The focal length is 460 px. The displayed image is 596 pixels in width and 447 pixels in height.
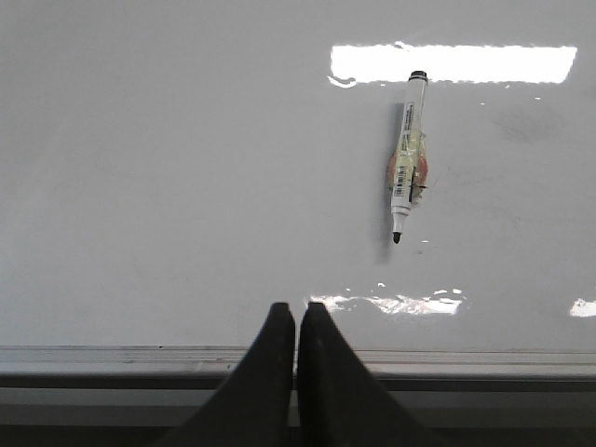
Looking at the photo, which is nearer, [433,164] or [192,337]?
[192,337]

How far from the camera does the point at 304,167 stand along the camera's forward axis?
0.359 meters

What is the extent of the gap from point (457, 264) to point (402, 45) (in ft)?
0.625

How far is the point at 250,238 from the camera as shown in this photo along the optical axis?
1.119 feet

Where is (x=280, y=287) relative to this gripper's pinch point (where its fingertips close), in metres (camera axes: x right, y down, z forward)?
(-0.013, 0.027, 0.216)

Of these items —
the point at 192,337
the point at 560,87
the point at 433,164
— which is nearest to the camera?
the point at 192,337

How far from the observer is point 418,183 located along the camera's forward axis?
1.124ft

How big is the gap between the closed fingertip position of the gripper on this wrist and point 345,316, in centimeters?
22.0

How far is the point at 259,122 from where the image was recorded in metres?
0.368

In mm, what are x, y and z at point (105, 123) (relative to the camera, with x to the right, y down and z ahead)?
(-151, -64, 361)

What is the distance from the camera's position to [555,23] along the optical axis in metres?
0.407

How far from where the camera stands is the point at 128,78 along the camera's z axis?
1.224 feet

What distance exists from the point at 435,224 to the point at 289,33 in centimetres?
20.1

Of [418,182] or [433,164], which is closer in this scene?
[418,182]

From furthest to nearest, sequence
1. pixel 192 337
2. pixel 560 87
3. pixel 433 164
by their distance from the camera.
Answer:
pixel 560 87 > pixel 433 164 > pixel 192 337

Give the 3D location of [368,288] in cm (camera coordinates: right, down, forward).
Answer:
(5.1, 6.1, 33.5)

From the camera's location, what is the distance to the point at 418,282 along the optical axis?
0.338m

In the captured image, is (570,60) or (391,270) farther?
(570,60)

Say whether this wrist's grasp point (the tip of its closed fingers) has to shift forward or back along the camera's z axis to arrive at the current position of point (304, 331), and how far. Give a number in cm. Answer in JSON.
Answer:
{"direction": "back", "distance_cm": 1.7}

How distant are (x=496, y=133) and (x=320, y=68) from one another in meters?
0.153

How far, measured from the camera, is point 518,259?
1.136 ft

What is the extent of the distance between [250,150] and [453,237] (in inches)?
6.64

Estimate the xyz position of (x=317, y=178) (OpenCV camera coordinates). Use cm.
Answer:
(1.4, -2.1, 35.7)

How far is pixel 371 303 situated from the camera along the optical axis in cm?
33.2

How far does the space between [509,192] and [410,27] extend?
0.164 metres

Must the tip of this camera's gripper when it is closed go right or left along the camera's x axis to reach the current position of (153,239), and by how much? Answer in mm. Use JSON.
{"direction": "left", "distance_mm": 106}
